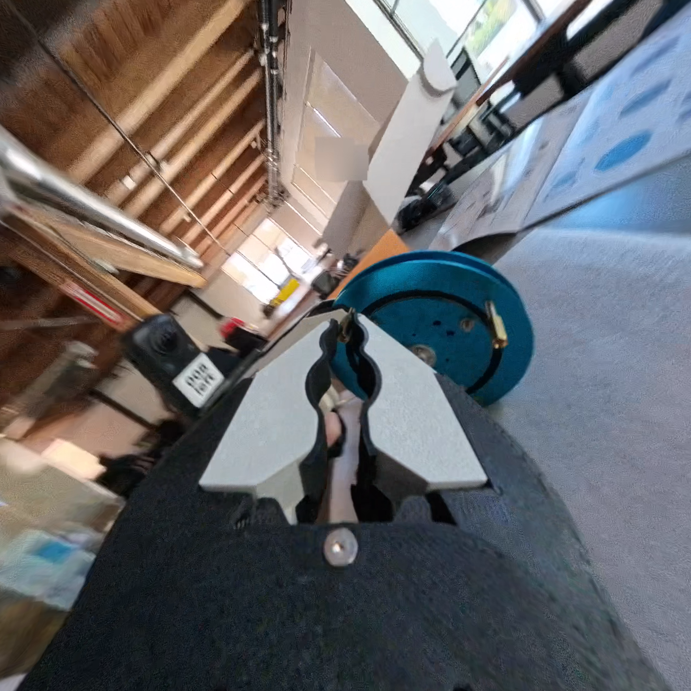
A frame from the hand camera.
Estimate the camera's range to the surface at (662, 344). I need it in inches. roughly 5.3 in
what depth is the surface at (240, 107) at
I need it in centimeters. roughly 473.8 cm
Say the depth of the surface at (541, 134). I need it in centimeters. roughly 42.0 cm
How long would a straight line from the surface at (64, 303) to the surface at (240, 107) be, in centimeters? roughly 399.3 cm
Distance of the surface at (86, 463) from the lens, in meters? roughly 4.453 m
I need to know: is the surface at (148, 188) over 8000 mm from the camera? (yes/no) no
